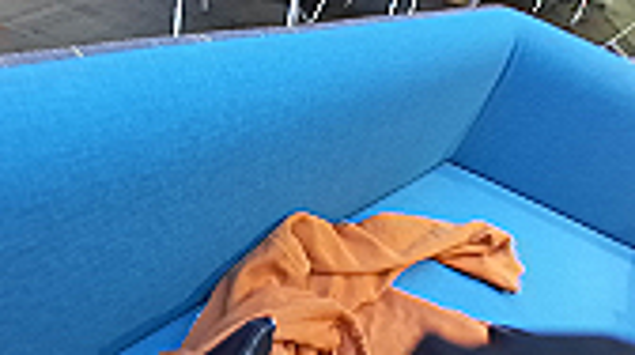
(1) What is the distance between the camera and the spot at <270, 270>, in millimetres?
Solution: 452 millimeters
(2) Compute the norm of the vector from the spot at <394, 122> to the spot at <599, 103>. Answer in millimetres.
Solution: 487 millimeters
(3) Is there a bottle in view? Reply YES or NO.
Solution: NO
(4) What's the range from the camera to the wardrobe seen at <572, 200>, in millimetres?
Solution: not in this picture
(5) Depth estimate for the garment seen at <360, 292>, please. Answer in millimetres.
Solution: 499 millimeters
